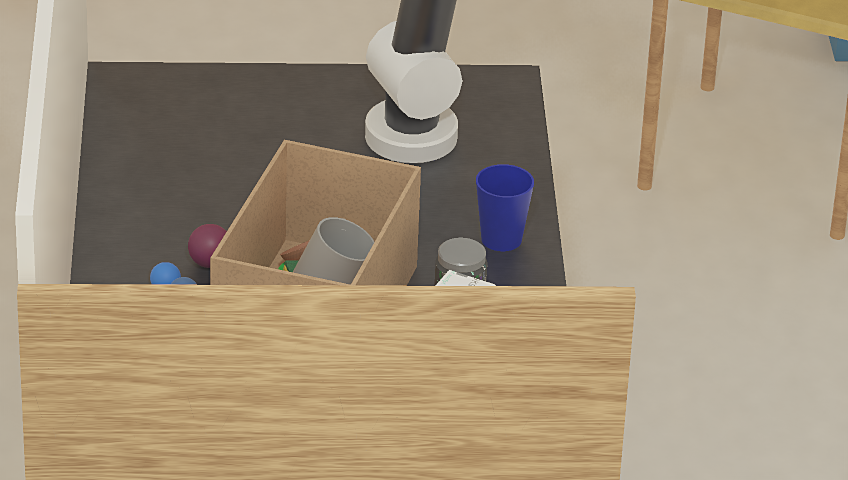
the point at (563, 176) depth: 6.4 m
the cup at pixel (503, 205) range from camera: 4.7 m
distance between the point at (155, 152) and the ball at pixel (205, 243): 0.3 m
the ball at pixel (205, 243) camera range: 4.7 m
the point at (155, 152) depth estimate: 4.9 m
camera depth of the point at (498, 290): 3.9 m
